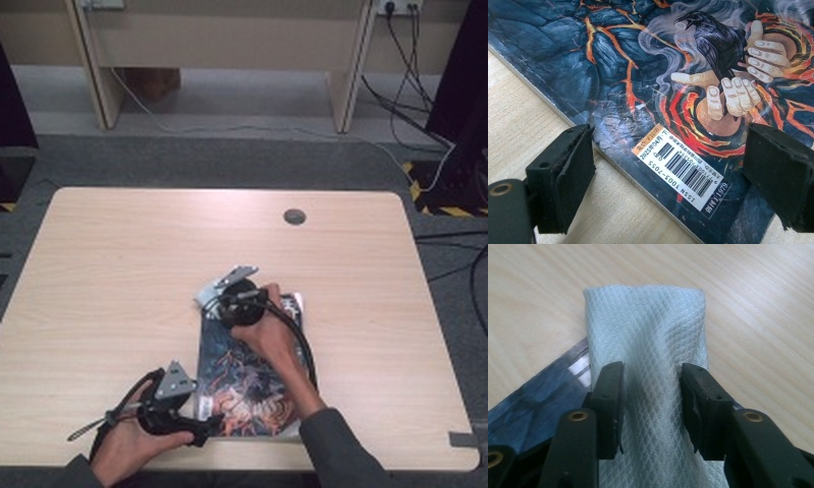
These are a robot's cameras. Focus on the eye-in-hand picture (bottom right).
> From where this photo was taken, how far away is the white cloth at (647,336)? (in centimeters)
10.3
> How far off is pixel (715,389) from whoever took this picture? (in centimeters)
7.9
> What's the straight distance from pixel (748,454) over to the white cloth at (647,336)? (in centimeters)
6.4
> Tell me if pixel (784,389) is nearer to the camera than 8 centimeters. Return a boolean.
false
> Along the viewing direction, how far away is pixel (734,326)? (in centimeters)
16.1
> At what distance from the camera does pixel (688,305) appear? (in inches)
4.4
